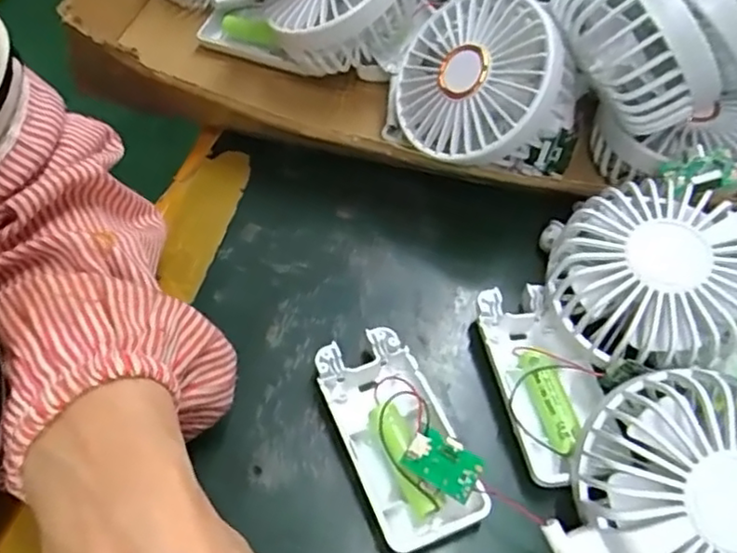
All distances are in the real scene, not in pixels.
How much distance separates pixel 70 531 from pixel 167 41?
0.395 meters

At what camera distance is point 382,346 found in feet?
1.019

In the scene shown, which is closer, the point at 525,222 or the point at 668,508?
the point at 668,508

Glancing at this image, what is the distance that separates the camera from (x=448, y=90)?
0.335 metres

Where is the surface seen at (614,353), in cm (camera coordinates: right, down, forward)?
(10.5, 3.3, 29.4)

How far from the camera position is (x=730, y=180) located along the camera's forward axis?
31.8cm

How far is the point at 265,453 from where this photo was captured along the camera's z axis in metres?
0.290

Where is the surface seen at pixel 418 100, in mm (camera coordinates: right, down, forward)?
(25, -93, 350)

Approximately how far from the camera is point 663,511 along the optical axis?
0.779 ft

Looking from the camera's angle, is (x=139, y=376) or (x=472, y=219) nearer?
(x=139, y=376)

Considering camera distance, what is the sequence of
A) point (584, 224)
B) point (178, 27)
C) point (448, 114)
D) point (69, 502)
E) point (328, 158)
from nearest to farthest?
point (69, 502)
point (584, 224)
point (448, 114)
point (328, 158)
point (178, 27)

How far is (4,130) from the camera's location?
257 millimetres

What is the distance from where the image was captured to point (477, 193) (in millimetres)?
383

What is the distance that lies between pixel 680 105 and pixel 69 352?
0.918ft

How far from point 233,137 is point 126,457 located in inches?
9.29

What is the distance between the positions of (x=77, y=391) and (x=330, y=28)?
0.234m

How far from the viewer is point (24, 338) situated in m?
0.235

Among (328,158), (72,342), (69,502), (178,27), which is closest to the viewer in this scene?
(69,502)

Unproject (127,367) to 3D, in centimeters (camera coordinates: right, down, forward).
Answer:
(-8.6, 3.2, 23.1)

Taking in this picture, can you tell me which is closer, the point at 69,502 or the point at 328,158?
the point at 69,502

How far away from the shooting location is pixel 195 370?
0.264m

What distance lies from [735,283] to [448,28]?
18.6 cm

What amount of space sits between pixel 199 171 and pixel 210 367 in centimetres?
15.7
